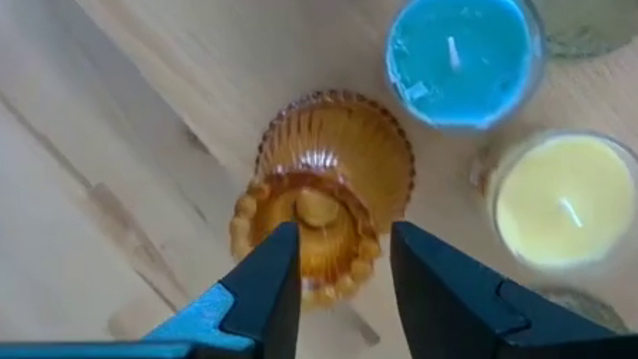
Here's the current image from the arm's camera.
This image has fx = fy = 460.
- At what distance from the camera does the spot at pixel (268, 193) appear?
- About 0.119 metres
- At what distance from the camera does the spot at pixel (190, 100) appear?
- About 0.204 metres
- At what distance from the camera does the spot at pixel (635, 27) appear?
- About 0.171 metres
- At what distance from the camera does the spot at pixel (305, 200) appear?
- About 0.121 metres
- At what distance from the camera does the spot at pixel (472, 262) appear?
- About 0.083 metres
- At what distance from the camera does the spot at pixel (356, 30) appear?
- About 0.190 metres
